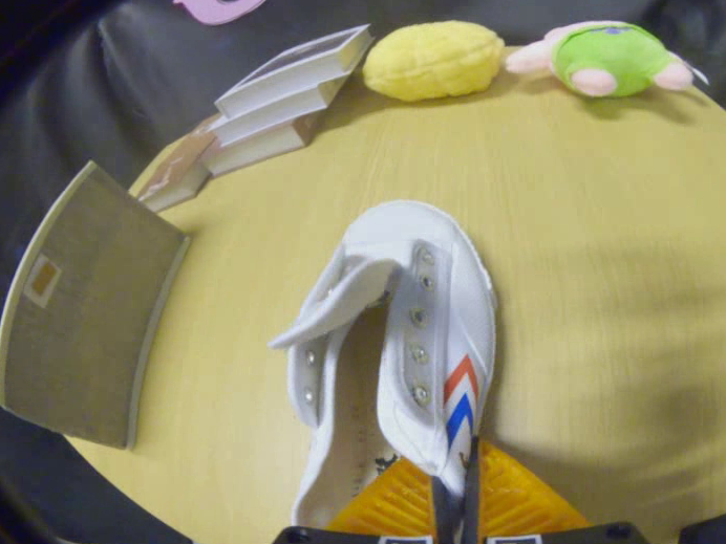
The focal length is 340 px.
3D distance between the white canvas shoe seen at (394, 342) and the desk seen at (673, 268) = 0.178 m
depth reading for the desk seen at (673, 268) = 0.148 m
dist the yellow plush toy seen at (431, 60) to the spot at pixel (248, 99) = 0.221 m
Euclidean distance the spot at pixel (287, 123) to the spot at pixel (197, 458) = 0.413 m
the white canvas shoe seen at (394, 342)-to-spot at pixel (329, 245) depth gap = 0.134 m
the spot at pixel (166, 244) distance from the spot at pixel (329, 245) = 0.223 m
Euclidean distance the spot at pixel (625, 229) to the spot at pixel (366, 113) = 0.346 m
